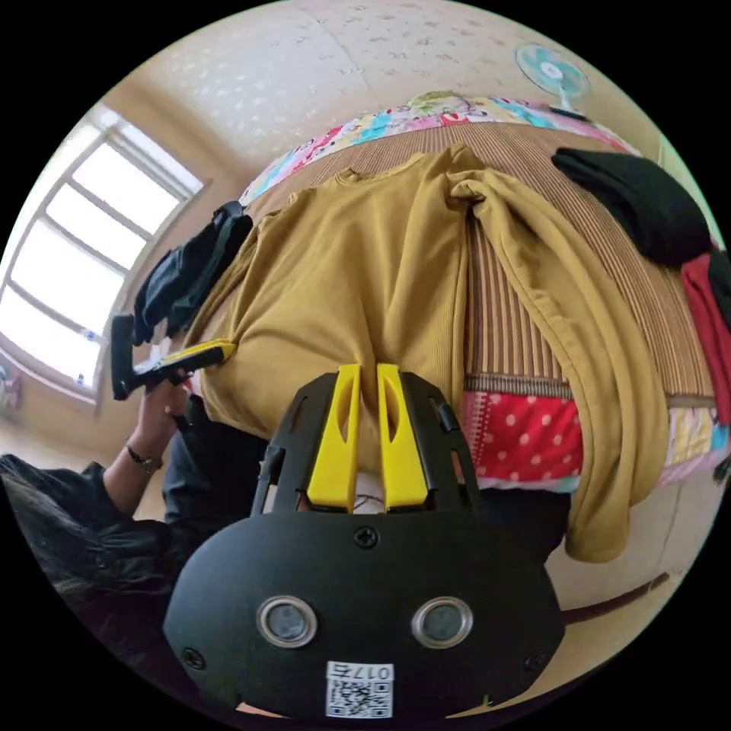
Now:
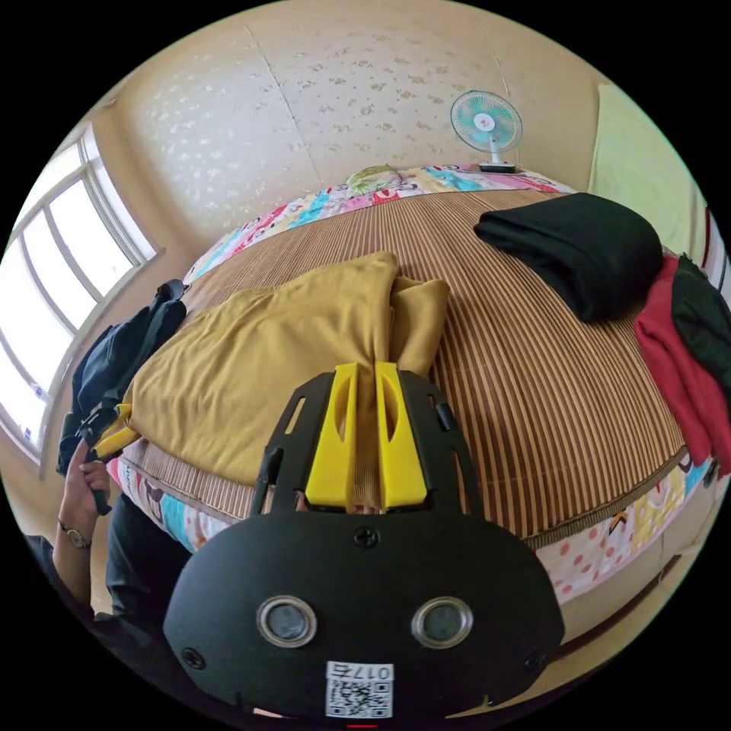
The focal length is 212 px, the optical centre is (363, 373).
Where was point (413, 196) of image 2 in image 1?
[485, 122]
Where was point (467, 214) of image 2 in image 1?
[542, 146]
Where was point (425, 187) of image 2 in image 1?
[496, 116]
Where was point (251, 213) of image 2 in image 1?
[303, 136]
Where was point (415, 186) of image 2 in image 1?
[485, 114]
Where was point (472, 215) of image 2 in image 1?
[547, 148]
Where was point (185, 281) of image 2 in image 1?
[242, 202]
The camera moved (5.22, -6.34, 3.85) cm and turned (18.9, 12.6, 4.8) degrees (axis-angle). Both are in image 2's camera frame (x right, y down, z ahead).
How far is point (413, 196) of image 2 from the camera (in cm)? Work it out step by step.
Match in image 1: (485, 122)
Lens distortion: too large to triangulate
Depth ≈ 56.5 cm
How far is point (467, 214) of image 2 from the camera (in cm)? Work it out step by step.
Match in image 1: (542, 146)
Lens distortion: too large to triangulate
Depth ≈ 39.0 cm
